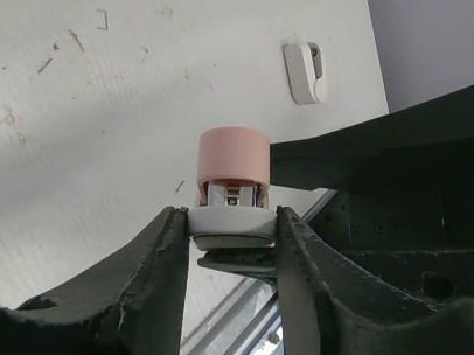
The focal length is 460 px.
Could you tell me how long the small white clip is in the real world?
2.4 inches
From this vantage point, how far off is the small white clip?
18.2 inches
